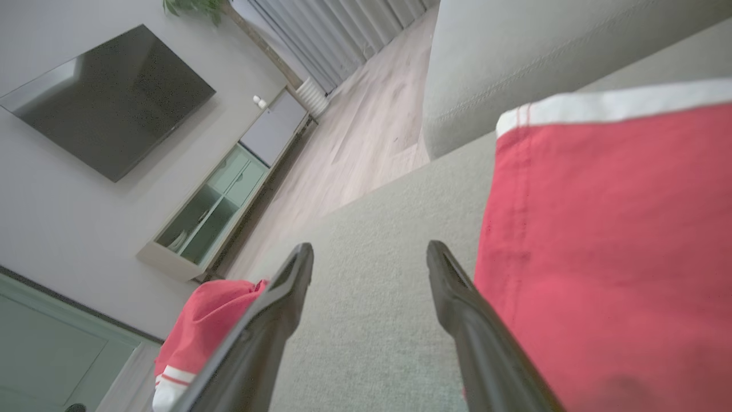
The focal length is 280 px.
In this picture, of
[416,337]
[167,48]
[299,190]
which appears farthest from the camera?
[167,48]

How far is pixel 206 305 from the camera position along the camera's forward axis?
0.311 m

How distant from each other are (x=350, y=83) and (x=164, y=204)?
233.1 centimetres

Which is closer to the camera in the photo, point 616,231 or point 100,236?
point 616,231

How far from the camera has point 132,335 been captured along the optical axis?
67.91 inches

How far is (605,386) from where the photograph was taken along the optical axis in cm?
8.2

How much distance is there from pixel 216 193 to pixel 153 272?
677mm

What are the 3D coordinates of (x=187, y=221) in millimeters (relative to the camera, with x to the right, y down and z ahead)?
(-1234, -51, 1926)

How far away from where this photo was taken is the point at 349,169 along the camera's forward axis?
1598 mm

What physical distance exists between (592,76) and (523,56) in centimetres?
9.4

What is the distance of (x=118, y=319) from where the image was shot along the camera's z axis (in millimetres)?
1692

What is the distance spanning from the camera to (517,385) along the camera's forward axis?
56mm

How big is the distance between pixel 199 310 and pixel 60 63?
8.677 feet

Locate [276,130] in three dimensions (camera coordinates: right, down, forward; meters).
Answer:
(-0.820, -0.902, 2.562)

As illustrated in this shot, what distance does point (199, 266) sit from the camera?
6.085 feet

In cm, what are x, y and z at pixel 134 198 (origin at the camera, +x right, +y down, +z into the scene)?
(-160.5, -20.9, 190.7)

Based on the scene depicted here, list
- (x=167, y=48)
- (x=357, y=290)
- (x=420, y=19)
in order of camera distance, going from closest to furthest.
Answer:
(x=357, y=290) → (x=167, y=48) → (x=420, y=19)

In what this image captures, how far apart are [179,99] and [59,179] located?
3.389ft

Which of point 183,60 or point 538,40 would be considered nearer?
point 538,40

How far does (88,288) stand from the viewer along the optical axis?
161.8 cm

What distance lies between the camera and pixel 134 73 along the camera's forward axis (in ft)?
6.671

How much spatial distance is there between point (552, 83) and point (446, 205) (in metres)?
0.291

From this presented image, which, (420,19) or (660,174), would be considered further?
(420,19)
